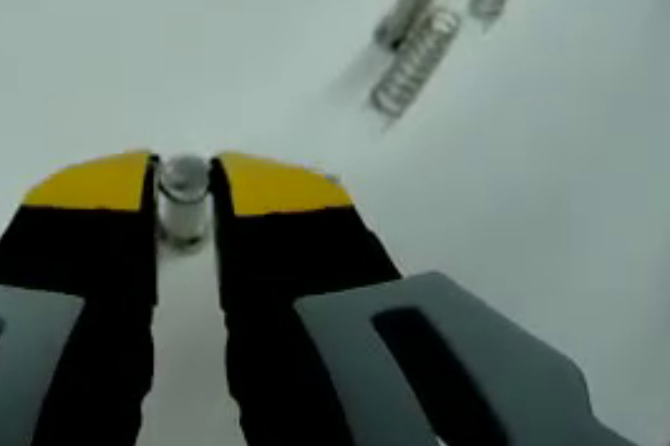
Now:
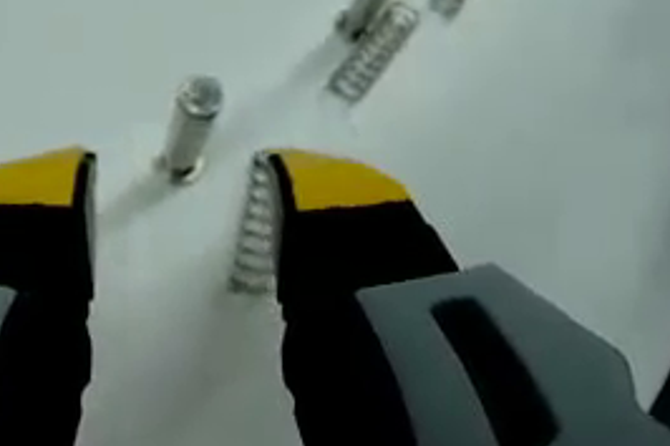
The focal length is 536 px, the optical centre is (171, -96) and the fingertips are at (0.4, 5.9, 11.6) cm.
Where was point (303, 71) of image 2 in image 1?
[342, 85]
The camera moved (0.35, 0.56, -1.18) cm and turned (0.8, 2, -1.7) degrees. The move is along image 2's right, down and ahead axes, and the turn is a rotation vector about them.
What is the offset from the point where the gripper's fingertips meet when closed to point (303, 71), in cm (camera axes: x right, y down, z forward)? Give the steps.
Match in image 1: (342, 85)
Lens distortion: too large to triangulate
Estimated depth ~ 20.1 cm
Right of the camera ~ 5.2 cm
Down from the camera ~ 6.7 cm
Offset = (right, down, depth) - fingertips = (5.2, 6.7, 20.1) - (0.4, 5.9, 11.6) = (4.8, 0.8, 8.5) cm
Between the fingers? no
